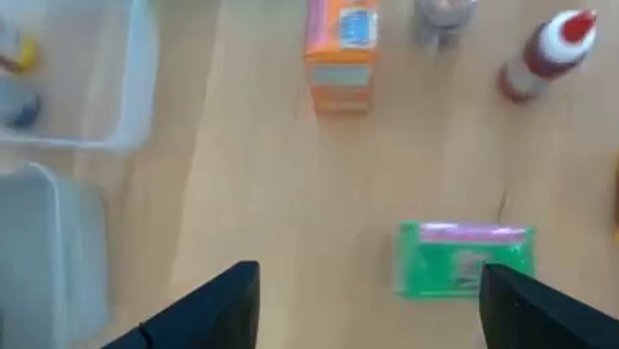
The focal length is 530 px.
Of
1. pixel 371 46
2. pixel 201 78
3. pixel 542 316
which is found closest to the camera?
pixel 542 316

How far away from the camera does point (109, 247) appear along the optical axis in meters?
0.41

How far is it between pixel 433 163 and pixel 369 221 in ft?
0.21

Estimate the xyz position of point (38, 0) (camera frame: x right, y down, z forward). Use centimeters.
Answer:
(-21.3, -13.7, 42.6)

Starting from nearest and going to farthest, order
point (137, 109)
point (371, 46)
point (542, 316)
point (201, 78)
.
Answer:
1. point (542, 316)
2. point (371, 46)
3. point (137, 109)
4. point (201, 78)

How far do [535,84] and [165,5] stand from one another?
29.0 cm

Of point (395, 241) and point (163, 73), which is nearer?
point (395, 241)

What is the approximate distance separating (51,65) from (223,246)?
0.20 meters

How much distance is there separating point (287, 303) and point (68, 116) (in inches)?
9.03

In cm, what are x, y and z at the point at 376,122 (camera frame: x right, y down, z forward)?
(5.1, -4.0, 41.1)

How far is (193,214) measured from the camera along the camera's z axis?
1.353ft

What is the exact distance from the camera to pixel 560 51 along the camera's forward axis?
1.030 ft

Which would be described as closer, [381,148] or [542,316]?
[542,316]

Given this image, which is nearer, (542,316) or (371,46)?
(542,316)

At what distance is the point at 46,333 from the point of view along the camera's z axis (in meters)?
0.40

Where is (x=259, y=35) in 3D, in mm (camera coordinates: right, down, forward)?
(-40, -110, 427)

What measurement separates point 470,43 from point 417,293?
0.23 meters

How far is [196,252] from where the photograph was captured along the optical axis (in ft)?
1.34

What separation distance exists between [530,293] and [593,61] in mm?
380

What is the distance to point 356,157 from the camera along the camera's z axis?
16.10 inches

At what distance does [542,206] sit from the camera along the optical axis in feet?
1.29

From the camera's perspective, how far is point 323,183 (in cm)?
40.8

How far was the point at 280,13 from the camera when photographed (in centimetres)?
42.8
